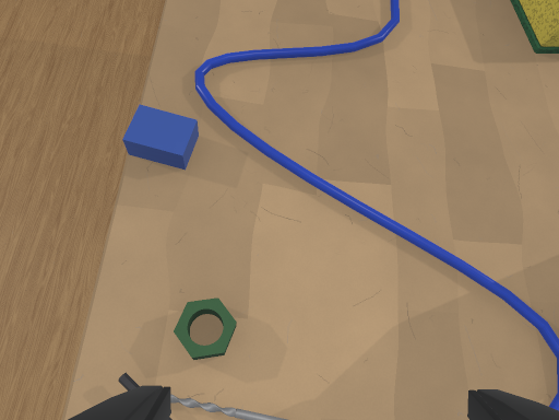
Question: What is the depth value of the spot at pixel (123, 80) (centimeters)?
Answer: 128.4

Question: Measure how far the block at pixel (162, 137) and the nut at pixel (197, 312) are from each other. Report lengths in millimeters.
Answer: 98

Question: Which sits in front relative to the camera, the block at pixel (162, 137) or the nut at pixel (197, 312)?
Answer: nut

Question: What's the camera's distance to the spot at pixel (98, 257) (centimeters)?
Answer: 105.8

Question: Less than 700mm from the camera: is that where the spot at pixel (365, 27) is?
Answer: yes

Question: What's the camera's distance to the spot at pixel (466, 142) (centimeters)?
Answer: 27.7

